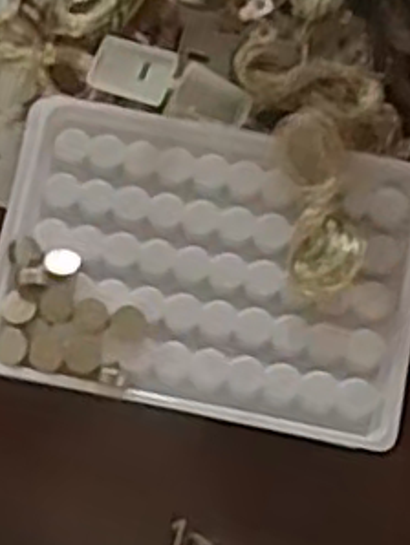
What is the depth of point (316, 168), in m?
0.33
